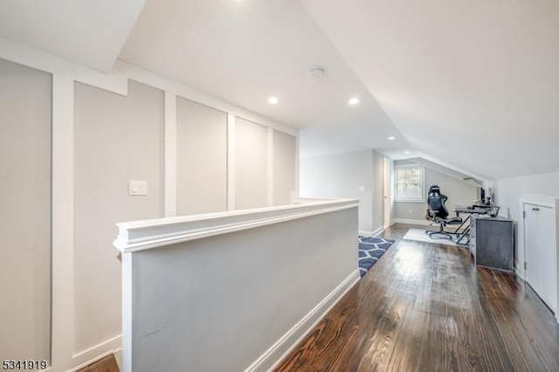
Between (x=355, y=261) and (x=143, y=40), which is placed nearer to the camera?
(x=143, y=40)

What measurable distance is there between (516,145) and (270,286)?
2356mm

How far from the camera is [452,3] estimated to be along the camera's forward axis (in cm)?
79

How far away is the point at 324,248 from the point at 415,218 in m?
6.37

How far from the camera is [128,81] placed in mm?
1790

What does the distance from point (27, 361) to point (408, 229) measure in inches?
276

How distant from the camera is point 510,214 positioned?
350 centimetres

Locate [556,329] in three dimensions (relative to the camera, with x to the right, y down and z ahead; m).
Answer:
(2.32, 1.20, 1.83)

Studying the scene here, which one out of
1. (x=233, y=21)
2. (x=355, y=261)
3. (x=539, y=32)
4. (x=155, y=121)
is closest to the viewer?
(x=539, y=32)

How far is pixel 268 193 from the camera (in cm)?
318

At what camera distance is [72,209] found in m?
1.50

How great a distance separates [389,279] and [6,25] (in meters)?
3.97

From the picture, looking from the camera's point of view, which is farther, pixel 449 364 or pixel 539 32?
pixel 449 364

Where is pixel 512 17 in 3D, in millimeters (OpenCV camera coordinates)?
(774, -562, 726)

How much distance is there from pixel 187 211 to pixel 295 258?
120cm

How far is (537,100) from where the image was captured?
1098 millimetres

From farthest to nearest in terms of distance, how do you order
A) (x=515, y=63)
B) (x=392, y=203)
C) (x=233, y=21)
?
(x=392, y=203) > (x=233, y=21) > (x=515, y=63)

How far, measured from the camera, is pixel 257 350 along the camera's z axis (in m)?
1.36

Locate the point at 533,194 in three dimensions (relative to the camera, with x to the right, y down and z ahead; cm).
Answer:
(306, 10, 263)

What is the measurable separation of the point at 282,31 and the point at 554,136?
1879 mm

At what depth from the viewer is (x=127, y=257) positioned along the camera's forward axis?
81 centimetres

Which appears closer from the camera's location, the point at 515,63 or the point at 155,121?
the point at 515,63

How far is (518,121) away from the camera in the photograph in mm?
1409
